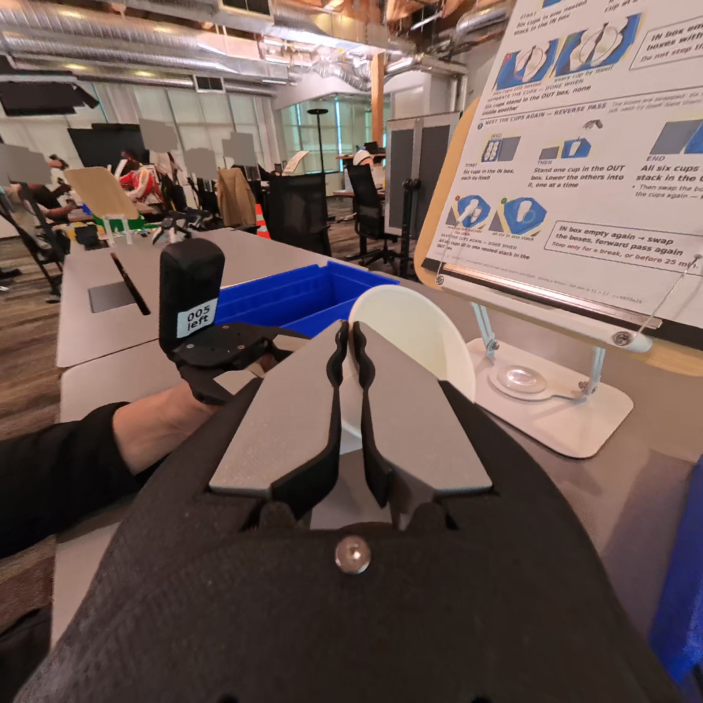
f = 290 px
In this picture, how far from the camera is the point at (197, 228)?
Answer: 1.706 meters
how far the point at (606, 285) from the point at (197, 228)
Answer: 1.939 meters
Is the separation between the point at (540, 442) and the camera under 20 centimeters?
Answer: no
